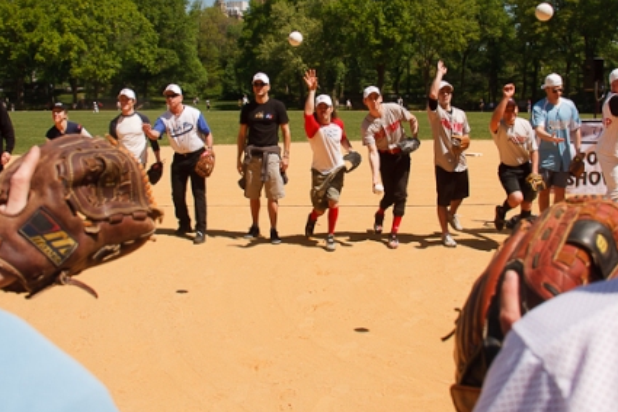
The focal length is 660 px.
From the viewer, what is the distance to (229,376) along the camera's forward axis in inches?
222

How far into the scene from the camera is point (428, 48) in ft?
240

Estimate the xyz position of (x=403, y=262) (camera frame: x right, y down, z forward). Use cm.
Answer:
(127, 76, 898)

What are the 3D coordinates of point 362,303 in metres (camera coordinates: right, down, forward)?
(0.59, 1.07, 7.35)

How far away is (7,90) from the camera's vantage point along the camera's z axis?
256 feet

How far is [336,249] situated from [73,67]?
71.9m

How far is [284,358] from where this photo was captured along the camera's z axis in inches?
235

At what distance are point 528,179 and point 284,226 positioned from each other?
400 cm

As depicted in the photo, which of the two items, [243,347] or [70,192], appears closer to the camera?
[70,192]

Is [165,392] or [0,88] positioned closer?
[165,392]

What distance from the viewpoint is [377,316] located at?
6.95 metres

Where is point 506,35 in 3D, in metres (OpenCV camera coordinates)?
(22.80, -19.63, 75.76)

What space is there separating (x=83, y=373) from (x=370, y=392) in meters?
4.61

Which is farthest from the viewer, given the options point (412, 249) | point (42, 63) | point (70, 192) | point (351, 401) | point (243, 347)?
point (42, 63)

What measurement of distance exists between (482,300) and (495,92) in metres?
80.8

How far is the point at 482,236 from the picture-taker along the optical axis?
1048cm

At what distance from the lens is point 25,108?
2956 inches

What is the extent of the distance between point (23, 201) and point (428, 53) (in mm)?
75042

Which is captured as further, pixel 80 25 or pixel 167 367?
pixel 80 25

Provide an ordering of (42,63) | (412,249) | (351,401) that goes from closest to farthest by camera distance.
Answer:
(351,401) < (412,249) < (42,63)

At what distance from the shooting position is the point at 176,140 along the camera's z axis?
1033cm

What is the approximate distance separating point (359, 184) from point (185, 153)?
570cm

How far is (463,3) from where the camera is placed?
72271 mm
